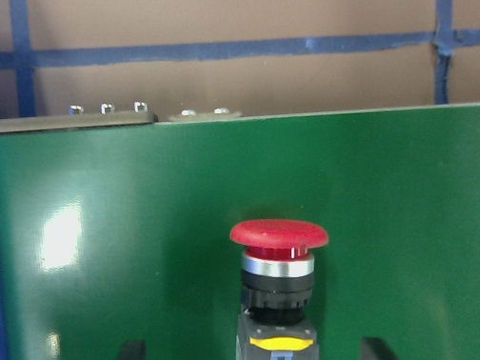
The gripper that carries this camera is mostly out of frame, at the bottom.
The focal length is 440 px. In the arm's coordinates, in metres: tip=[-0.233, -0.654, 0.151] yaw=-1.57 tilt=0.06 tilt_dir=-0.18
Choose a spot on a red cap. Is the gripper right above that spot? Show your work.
Red cap: at (271, 239)
Where the gripper would land: (245, 333)
Offset right in the image ≈ 0.012 m
Offset up in the image ≈ 0.039 m
Image right, in the arm's axes = (cos(yaw), sin(yaw)) = (cos(-1.57), sin(-1.57)) = (0.001, -1.000)
Image up, in the arm's axes = (-sin(yaw), cos(yaw)) = (1.000, 0.001)
Move = offset right * image right + offset up * image up = 0.012 * (0.001, -1.000) + 0.039 * (1.000, 0.001) = (0.039, -0.012) m
New position = tip + move = (-0.233, -0.654) + (0.039, -0.012) = (-0.194, -0.666) m
Distance to move = sqrt(0.039^2 + (-0.012)^2) = 0.041 m
Lined up (within 0.02 m)? 0.041 >= 0.02, so no
